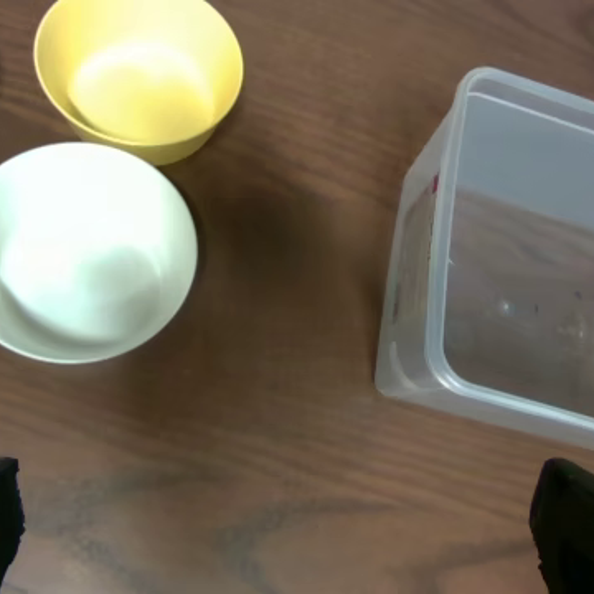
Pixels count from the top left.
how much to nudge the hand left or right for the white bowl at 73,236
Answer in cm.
11.4 left
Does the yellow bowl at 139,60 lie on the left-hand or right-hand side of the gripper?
left
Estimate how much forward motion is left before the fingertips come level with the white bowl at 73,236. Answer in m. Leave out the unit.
0.226
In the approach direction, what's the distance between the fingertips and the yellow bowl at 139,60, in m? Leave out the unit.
0.323
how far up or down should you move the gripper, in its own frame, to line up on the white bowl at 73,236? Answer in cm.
3.3 down
